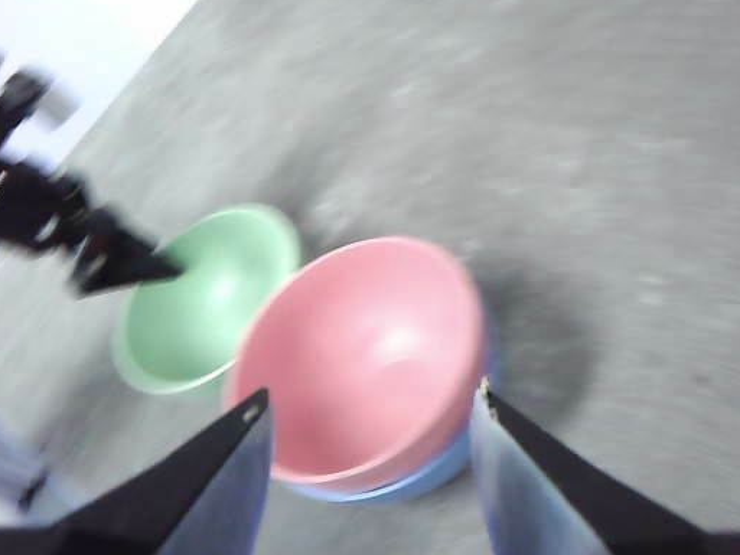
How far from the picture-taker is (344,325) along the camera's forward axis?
0.416 metres

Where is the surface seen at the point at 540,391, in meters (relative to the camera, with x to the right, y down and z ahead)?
(0.099, 0.067, 0.379)

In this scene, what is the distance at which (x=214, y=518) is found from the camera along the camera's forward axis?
0.306 ft

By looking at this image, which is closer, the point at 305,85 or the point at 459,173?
the point at 459,173

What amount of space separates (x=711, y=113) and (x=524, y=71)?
15.4 centimetres

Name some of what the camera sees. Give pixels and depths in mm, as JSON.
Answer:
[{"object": "red bowl", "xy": [362, 339], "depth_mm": 420}, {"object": "green bowl", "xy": [202, 297], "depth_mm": 526}, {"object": "blue bowl", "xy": [434, 472], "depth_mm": 315}]

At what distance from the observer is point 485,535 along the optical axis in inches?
13.79

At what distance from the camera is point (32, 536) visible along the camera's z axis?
5.8cm

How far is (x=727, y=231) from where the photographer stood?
0.381 metres

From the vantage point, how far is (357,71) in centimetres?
63.6

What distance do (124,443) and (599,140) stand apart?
0.419 metres

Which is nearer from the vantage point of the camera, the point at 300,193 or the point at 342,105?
the point at 300,193

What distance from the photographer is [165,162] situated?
70.2 centimetres

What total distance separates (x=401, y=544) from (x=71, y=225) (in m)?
0.301

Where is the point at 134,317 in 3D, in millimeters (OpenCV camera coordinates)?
(-181, 31, 502)

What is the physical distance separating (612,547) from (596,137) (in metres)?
0.430

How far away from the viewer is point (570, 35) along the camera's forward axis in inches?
20.89

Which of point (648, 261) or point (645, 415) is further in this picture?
point (648, 261)
